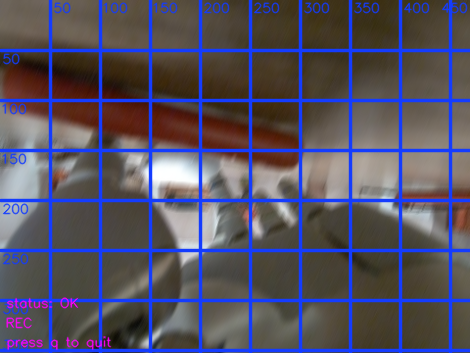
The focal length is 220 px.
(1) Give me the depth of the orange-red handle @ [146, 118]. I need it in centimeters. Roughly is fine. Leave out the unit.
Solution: 6
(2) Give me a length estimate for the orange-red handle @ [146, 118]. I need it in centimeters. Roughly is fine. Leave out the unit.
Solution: 9
